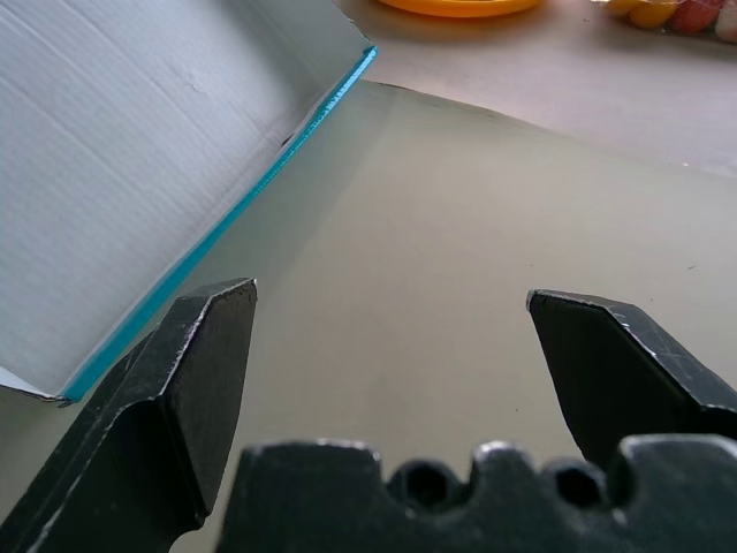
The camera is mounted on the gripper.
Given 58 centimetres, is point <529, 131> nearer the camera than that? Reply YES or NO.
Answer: YES.
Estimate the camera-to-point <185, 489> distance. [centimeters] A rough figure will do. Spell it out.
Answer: Six centimetres.
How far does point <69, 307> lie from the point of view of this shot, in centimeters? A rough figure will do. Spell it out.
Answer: Seventeen centimetres.
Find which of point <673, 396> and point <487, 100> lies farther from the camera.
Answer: Point <487, 100>.
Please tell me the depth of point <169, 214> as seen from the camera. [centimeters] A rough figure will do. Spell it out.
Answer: Nineteen centimetres.
